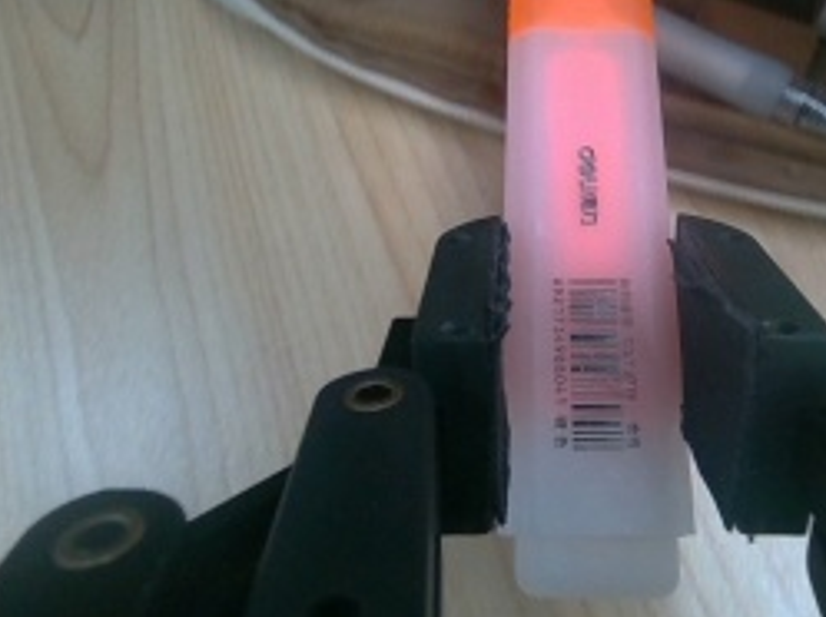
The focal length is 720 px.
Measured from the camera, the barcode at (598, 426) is 3 in away.
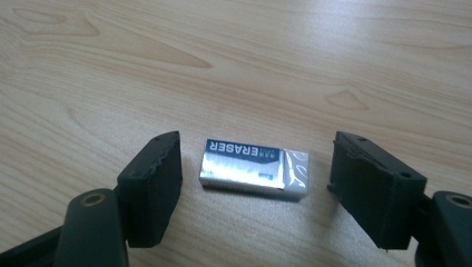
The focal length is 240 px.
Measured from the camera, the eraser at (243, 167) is 4 in away.
